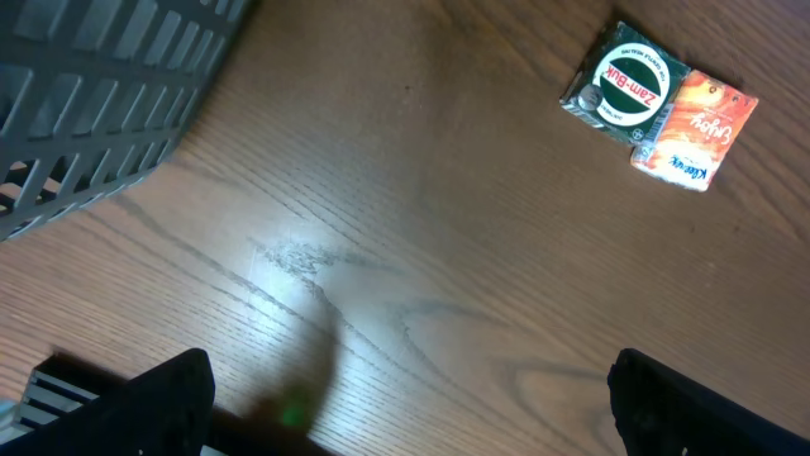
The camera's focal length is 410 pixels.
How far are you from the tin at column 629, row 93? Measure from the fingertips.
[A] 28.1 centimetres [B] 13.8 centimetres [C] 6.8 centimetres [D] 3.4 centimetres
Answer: [A] 28.1 centimetres
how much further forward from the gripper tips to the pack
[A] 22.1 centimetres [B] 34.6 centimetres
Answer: [A] 22.1 centimetres
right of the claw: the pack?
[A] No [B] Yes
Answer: [B] Yes
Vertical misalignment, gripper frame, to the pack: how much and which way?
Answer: 1.0 centimetres up
